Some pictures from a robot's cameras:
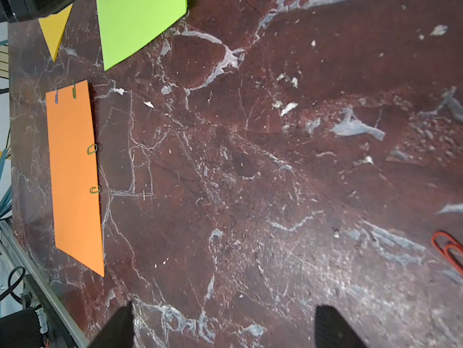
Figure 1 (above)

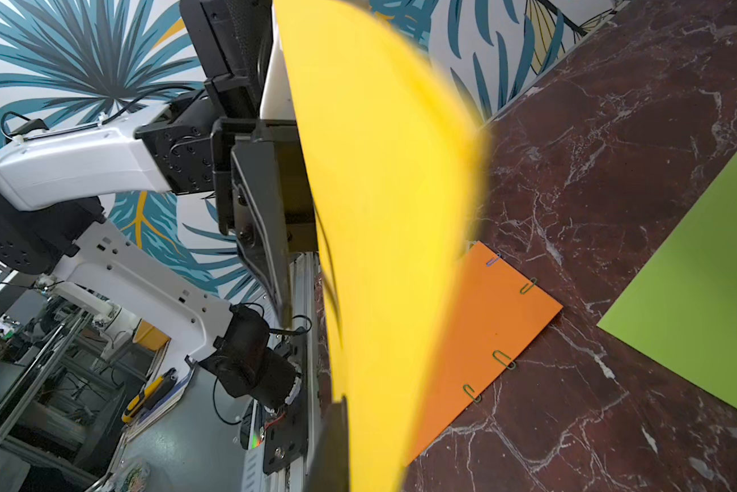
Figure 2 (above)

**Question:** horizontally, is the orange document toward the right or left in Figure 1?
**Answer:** left

